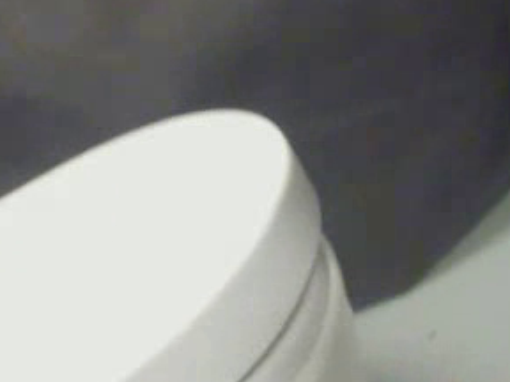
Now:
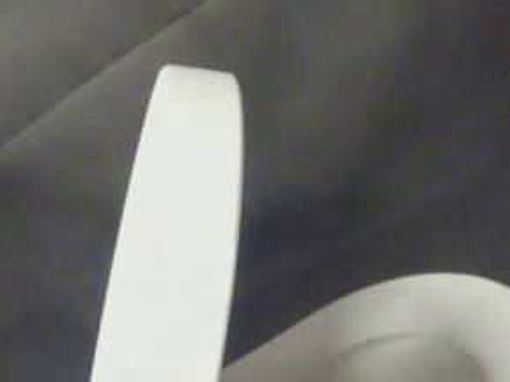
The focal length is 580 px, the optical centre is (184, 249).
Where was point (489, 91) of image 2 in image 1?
[356, 53]
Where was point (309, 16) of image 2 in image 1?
out of view
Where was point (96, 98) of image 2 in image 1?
out of view
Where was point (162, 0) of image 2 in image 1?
out of view
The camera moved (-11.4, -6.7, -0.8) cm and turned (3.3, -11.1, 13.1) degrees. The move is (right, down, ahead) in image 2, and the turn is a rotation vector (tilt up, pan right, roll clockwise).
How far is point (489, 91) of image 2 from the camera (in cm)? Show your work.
Match in image 1: (356, 53)
Lens distortion: too large to triangulate
Depth by eye ≈ 64.2 cm
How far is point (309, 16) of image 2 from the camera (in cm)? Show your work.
Match in image 1: out of view, so can't triangulate
Depth by eye ≈ 61.1 cm
